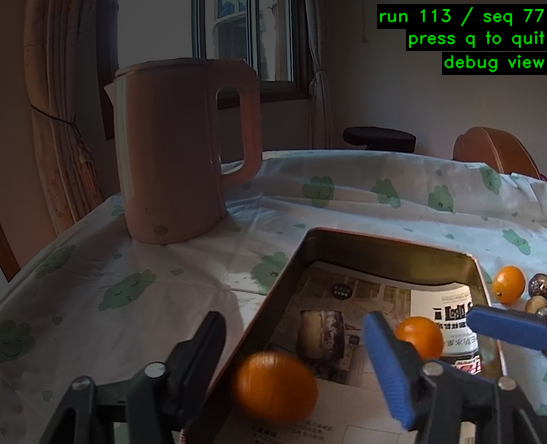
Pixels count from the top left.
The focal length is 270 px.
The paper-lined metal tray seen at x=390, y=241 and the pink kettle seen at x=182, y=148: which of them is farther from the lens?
the pink kettle
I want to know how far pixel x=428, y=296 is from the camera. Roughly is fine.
around 0.20m
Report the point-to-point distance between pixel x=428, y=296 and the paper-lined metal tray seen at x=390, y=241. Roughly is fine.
around 0.06m
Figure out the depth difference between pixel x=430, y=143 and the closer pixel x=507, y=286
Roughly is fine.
around 1.89m
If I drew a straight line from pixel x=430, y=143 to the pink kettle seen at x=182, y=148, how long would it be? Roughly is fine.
around 2.41m
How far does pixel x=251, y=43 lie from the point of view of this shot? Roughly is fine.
around 1.52m
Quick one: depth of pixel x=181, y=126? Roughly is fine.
around 0.27m
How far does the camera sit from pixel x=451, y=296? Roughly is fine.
around 0.19m
